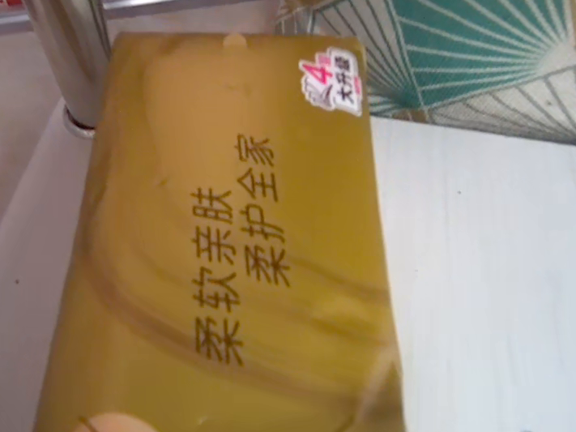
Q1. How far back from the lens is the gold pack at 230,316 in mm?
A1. 119 millimeters

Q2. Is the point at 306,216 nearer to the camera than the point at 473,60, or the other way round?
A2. the point at 306,216

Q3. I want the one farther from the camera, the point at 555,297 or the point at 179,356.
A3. the point at 555,297

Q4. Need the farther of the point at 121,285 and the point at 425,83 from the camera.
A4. the point at 425,83

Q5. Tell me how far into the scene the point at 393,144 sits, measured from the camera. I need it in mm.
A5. 246 millimeters

